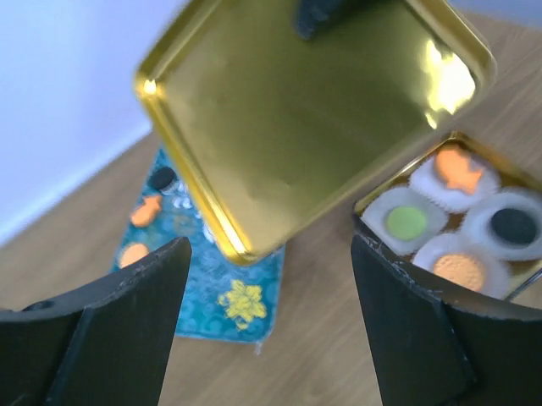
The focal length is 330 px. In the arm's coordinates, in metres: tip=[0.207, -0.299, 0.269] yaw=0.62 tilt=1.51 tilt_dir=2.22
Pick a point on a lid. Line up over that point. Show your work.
Lid: at (312, 111)
Spot straight below the gripper: (353, 354)
Offset right in the image ~ 0.025 m, after correcting for the viewing angle (in raw pixels, the point is left of the landing spot)
Offset up in the image ~ 0.087 m
Image right, in the arm's axes = (cos(yaw), sin(yaw)) = (cos(0.62), sin(0.62)) = (0.814, 0.581)
Image up, in the arm's axes = (-sin(yaw), cos(yaw)) = (-0.581, 0.814)
Move = offset right * image right + offset up * image up = 0.025 * (0.814, 0.581) + 0.087 * (-0.581, 0.814) = (-0.030, 0.085) m
Goal = tip + move = (0.207, -0.299) + (-0.030, 0.085) = (0.177, -0.214) m
Length of the move = sqrt((-0.030)**2 + 0.085**2) = 0.090 m
Lined up before the move (within 0.02 m)? 0.090 >= 0.02, so no
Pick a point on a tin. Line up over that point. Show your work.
Tin: at (367, 199)
Spot straight below the gripper: (353, 354)
Offset right in the image ~ 0.044 m
Offset up in the image ~ 0.184 m
Image right, in the arm's axes = (cos(yaw), sin(yaw)) = (cos(0.62), sin(0.62)) = (0.814, 0.581)
Image up, in the arm's axes = (-sin(yaw), cos(yaw)) = (-0.581, 0.814)
Move = offset right * image right + offset up * image up = 0.044 * (0.814, 0.581) + 0.184 * (-0.581, 0.814) = (-0.071, 0.175) m
Goal = tip + move = (0.207, -0.299) + (-0.071, 0.175) = (0.136, -0.124) m
Length of the move = sqrt((-0.071)**2 + 0.175**2) = 0.189 m
Lined up before the move (within 0.02 m)? 0.189 >= 0.02, so no
